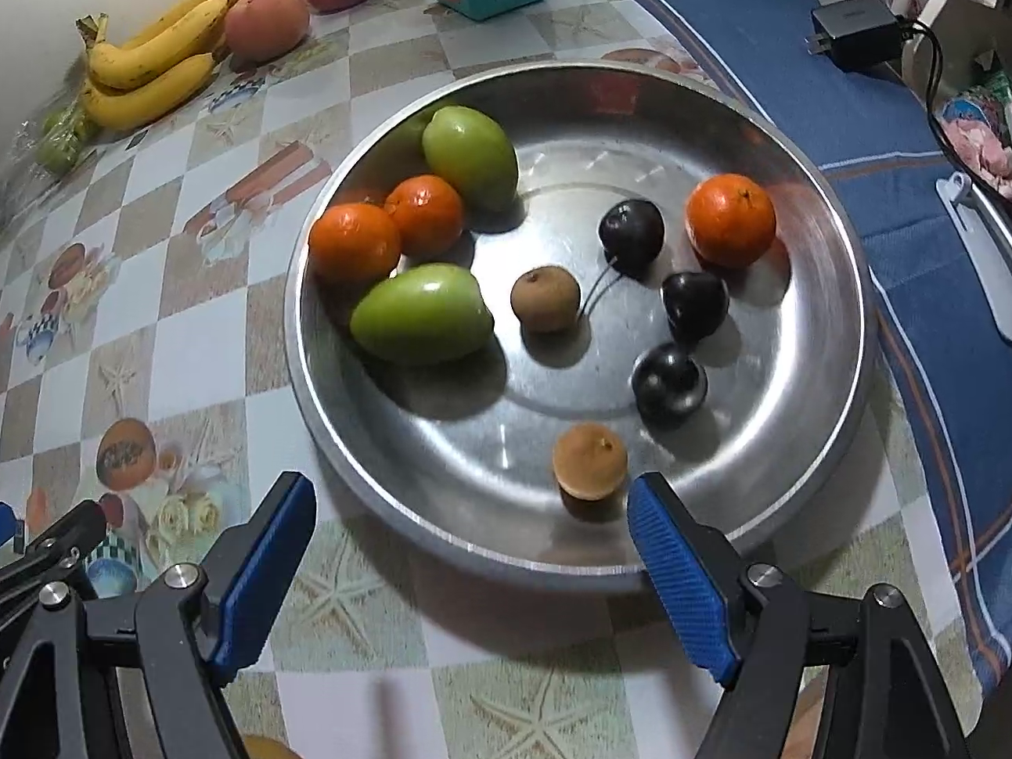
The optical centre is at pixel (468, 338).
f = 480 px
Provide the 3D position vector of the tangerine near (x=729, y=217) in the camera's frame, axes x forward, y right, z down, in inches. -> (6.4, 4.0, -2.1)
